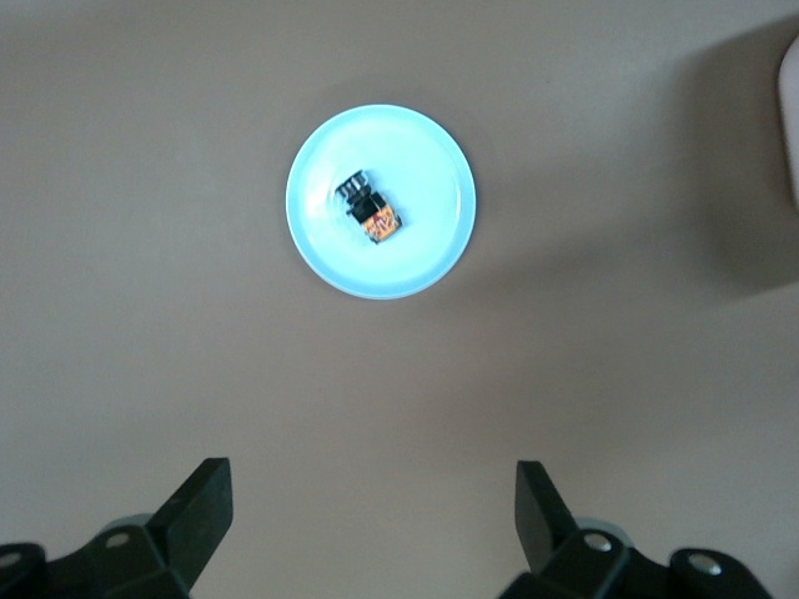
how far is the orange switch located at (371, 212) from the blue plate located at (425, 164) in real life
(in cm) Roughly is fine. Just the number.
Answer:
7
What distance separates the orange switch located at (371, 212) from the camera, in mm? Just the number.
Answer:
459
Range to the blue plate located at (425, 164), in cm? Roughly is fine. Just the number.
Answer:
48
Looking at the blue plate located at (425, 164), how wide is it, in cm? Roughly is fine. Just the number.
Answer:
19
